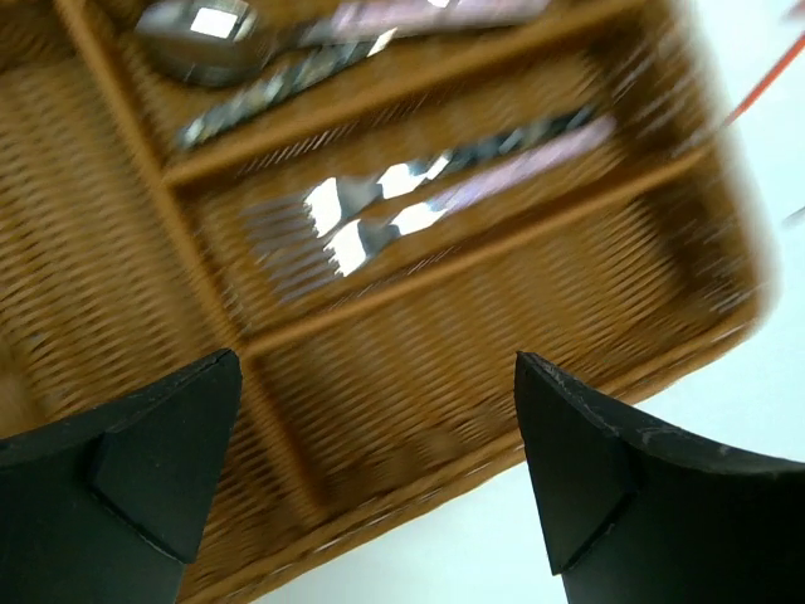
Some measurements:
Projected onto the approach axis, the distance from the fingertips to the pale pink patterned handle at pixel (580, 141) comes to 18 centimetres.
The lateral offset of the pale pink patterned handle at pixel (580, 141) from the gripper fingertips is 11 centimetres right.
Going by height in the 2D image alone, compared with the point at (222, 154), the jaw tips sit lower.
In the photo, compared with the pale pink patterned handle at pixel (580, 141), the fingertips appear lower.
